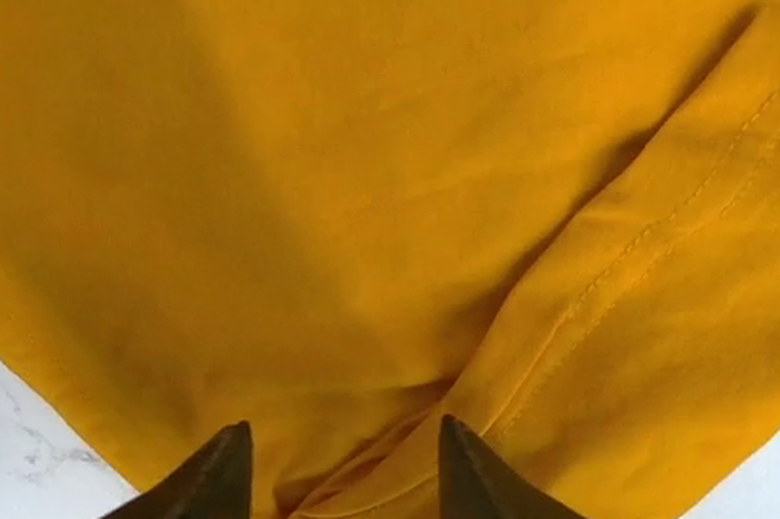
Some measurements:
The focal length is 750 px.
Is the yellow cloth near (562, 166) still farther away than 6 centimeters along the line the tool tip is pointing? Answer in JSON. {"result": false}
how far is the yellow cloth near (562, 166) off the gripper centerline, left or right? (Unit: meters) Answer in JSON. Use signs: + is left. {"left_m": -0.044}
